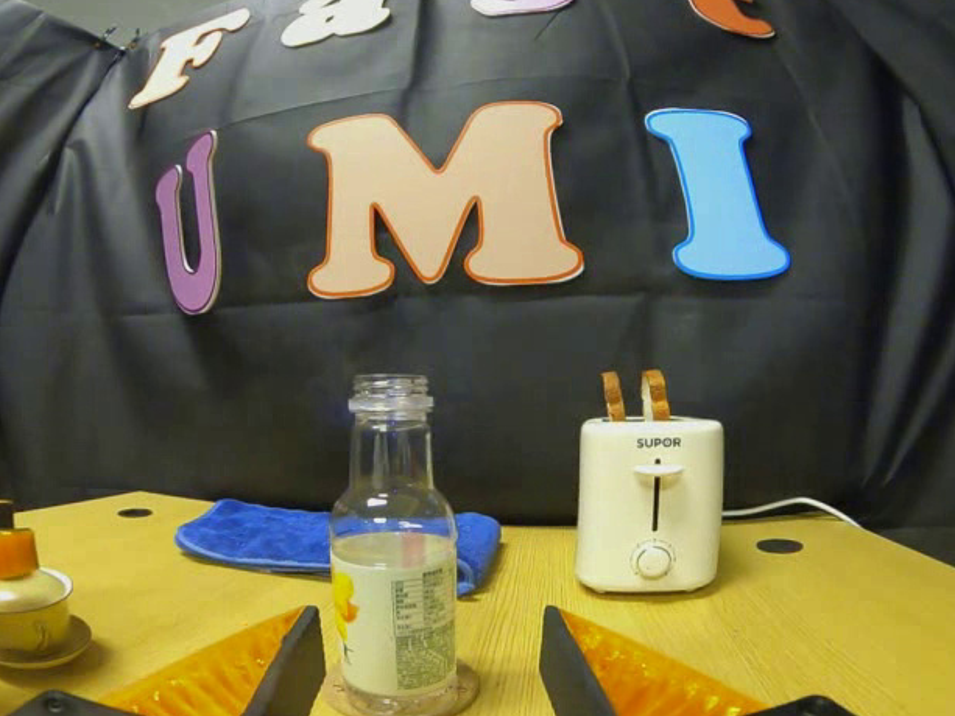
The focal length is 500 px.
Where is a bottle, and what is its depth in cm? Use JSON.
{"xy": [393, 592], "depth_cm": 18.8}
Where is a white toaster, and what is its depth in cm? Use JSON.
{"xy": [650, 506], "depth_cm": 34.5}
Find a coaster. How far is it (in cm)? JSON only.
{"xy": [404, 705], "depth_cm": 19.6}
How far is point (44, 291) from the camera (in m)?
0.784
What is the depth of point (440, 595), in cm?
19.6
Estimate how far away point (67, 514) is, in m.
0.582
